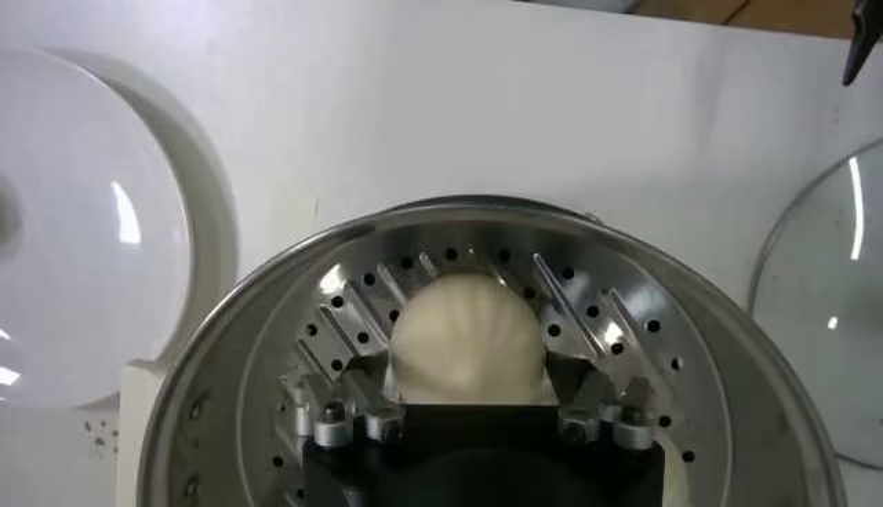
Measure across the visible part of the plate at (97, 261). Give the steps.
Actual span ≈ 28.1 cm
Edges: (95, 77), (95, 398)
Apparent span = 398 - 77 = 321 px
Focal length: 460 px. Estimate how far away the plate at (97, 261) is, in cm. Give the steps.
Depth = focal length * actual span / apparent span = 460 * 28.1 / 321 = 40.3 cm
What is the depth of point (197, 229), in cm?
40.7
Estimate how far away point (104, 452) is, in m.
0.447
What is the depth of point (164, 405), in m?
0.196
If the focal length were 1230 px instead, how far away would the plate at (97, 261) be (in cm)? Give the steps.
Depth = focal length * actual span / apparent span = 1230 * 28.1 / 321 = 107.7 cm
